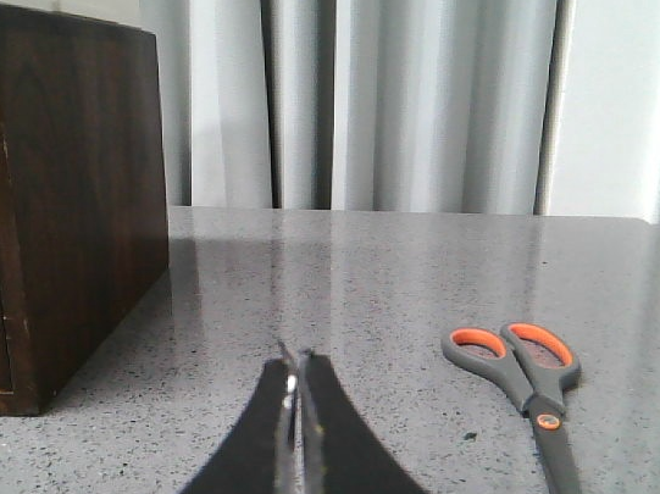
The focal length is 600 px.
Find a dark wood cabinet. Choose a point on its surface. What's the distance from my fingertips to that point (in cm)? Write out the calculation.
Where the fingertips would meet: at (299, 400), depth ≈ 11.7 cm
Dark wood cabinet: at (72, 192), depth ≈ 34.6 cm
Forward = object depth - fingertip depth = 34.6 - 11.7 = 22.9 cm
Right of the fingertips ≈ -13.0 cm
Down from the fingertips ≈ -5.9 cm
Straight-line distance = sqrt(forward^2 + right^2 + down^2) = sqrt(22.9^2 + (-13.0)^2 + (-5.9)^2) = 27.0 cm
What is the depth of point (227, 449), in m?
0.082
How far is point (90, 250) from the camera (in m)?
0.373
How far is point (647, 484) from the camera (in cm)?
26.9
